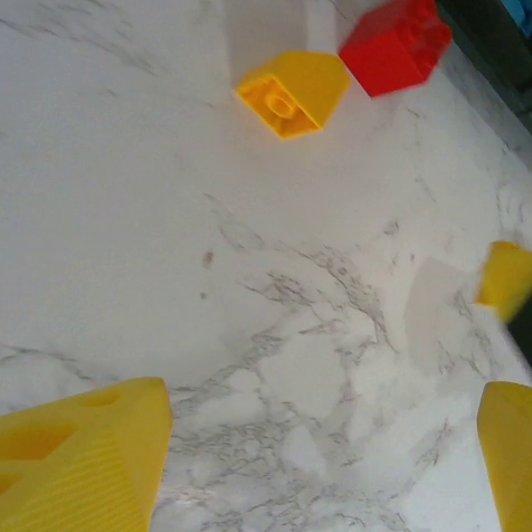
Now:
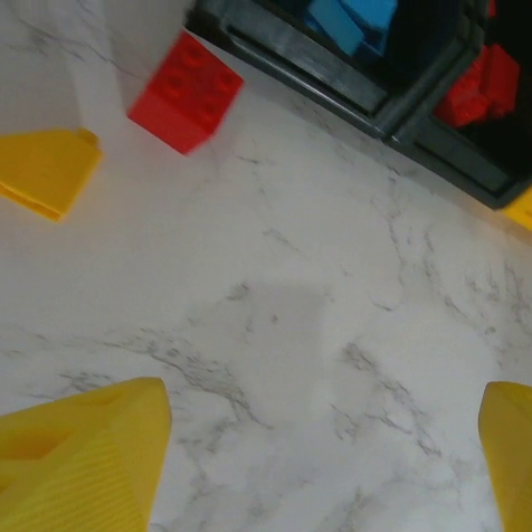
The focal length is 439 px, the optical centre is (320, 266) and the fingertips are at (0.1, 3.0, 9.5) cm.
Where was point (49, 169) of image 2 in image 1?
[318, 86]
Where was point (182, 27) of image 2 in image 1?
out of view
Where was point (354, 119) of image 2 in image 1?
[505, 90]
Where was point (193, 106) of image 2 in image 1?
[419, 54]
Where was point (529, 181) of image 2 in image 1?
out of view
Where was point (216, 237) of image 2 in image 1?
[383, 176]
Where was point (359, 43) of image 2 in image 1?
[522, 21]
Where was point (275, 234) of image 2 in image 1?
[422, 182]
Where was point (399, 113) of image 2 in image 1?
out of view
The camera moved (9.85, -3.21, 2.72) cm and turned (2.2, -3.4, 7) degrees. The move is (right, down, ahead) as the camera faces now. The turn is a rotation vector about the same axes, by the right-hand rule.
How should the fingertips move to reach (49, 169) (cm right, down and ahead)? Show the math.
Same point in image 1: (318, 86)
Lens distortion: small
Corrected for the turn = (318, 86) rotated by (-2.2, 3.4, -7) degrees = (323, 105)
Parallax in x = 323 - 49 = 274 px
Pixels from centre = 323 - 320 = 3 px
Depth = (focal length * move right - pixels from centre * move ahead) / parallax = (439 * 9.85 - 3 * 2.72) / 274 = (4324.15 - 8.16) / 274 = 4315.99 / 274 = 15.8 cm
Right of the camera = (x - centre x) * depth / focal length = (49 - 320) * 15.8 / 439 = -9.8 cm
Down from the camera = (y - centre y) * depth / focal length = (169 - 266) * 15.8 / 439 = -3.5 cm
Offset = (right, down, depth) - fingertips = (-9.8, -3.5, 15.8) - (0.1, 3.0, 9.5) = (-9.9, -6.5, 6.3) cm
Between the fingers? no
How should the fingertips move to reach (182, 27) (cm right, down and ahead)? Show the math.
Same point in image 1: out of view, so can't triangulate
Depth by eye: about 21.5 cm
Right of the camera = (x - centre x) * depth / focal length = (182 - 320) * 21.5 / 439 = -6.8 cm
Down from the camera = (y - centre y) * depth / focal length = (27 - 266) * 21.5 / 439 = -11.7 cm
Offset = (right, down, depth) - fingertips = (-6.8, -11.7, 21.5) - (0.1, 3.0, 9.5) = (-6.9, -14.7, 12.0) cm
Between the fingers? no
